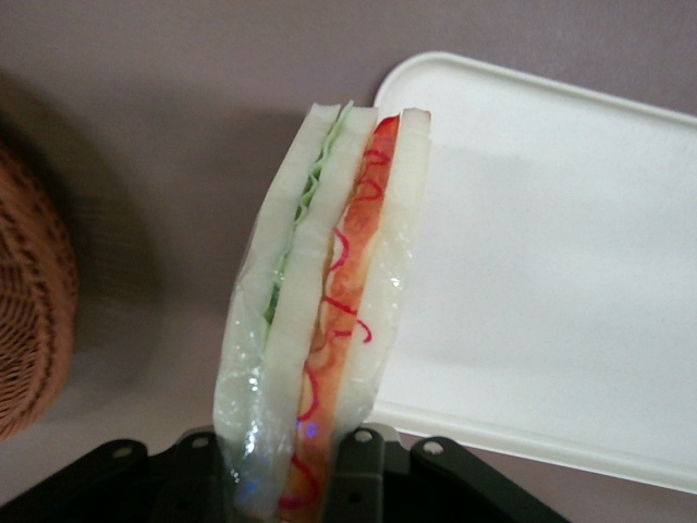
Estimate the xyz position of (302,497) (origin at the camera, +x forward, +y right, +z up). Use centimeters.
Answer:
(11.0, -1.3, -6.0)

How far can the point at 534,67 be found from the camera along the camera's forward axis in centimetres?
24.0

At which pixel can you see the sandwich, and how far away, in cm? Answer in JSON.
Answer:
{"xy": [327, 294], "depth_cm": 12.8}

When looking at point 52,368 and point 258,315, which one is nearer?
point 258,315

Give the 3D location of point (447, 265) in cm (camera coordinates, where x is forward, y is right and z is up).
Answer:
(29.0, 6.6, 0.1)

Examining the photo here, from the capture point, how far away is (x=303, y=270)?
13.1cm

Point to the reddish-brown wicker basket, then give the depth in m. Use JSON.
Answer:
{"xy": [28, 316], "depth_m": 0.267}

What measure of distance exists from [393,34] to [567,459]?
1.167 feet

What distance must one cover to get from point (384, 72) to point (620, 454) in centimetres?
35.8

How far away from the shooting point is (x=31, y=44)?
24.9 centimetres

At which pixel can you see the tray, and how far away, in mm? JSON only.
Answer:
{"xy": [566, 274], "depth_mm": 289}

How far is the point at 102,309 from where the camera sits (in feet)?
1.050

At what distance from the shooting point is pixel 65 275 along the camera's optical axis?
0.835ft

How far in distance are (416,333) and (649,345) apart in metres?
0.172

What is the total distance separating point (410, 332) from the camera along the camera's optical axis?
0.313 m

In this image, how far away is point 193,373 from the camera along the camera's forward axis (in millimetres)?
341

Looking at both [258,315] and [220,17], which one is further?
[220,17]

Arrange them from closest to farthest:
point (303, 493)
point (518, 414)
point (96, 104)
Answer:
point (303, 493) → point (96, 104) → point (518, 414)

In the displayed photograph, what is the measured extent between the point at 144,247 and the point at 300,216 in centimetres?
20.4

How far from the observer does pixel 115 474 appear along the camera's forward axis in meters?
0.099
